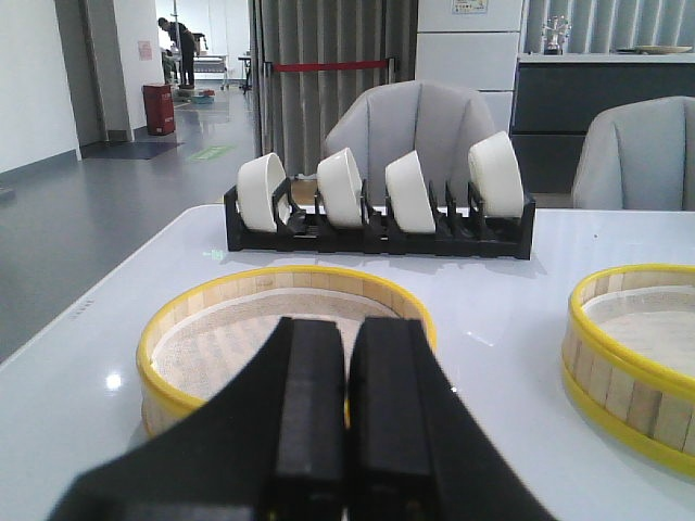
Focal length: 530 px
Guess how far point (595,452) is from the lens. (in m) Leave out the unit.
0.370
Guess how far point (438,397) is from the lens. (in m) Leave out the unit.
0.088
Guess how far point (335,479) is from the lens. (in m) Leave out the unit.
0.071
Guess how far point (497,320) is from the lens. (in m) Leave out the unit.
0.545
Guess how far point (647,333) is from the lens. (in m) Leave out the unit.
0.460
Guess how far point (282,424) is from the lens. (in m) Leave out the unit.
0.078
